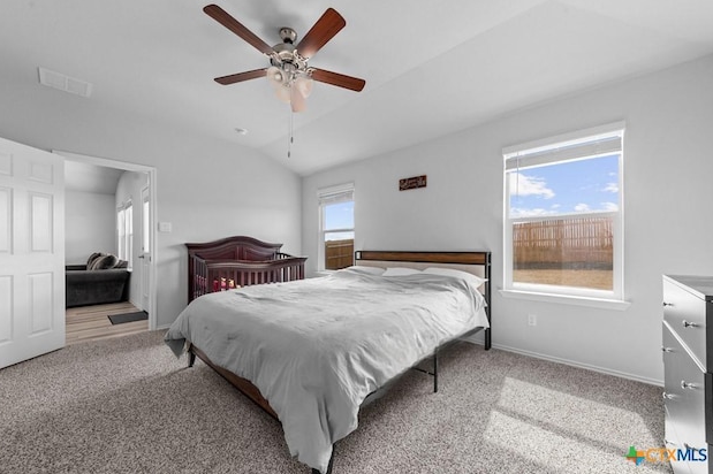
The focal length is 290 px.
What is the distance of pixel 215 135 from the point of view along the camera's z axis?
4207mm

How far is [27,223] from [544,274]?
497 cm

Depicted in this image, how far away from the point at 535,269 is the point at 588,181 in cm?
94

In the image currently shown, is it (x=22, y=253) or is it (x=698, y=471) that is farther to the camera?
(x=22, y=253)

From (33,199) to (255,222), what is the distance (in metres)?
2.49

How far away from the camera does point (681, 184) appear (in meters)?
2.15

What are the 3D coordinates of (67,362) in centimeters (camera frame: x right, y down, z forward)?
(-267, 116, 265)

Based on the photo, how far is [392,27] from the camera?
2.11m

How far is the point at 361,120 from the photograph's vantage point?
138 inches

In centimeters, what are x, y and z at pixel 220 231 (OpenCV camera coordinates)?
(-207, -8, 438)

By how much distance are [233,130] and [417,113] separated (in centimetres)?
256

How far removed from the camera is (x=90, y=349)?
2998 mm

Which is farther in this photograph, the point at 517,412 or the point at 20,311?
the point at 20,311

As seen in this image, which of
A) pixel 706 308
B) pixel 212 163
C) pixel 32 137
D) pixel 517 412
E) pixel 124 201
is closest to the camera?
pixel 706 308

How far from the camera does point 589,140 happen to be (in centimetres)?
255

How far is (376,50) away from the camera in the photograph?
2.36 meters

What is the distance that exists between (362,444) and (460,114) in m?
3.06

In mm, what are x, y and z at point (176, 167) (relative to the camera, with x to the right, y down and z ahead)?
(-2475, -961, 3943)

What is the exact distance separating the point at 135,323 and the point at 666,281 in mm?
5422

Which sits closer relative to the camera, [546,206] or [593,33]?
[593,33]

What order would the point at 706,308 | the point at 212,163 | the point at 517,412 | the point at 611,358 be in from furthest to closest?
the point at 212,163, the point at 611,358, the point at 517,412, the point at 706,308

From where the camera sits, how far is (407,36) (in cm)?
219

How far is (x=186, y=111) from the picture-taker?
137 inches
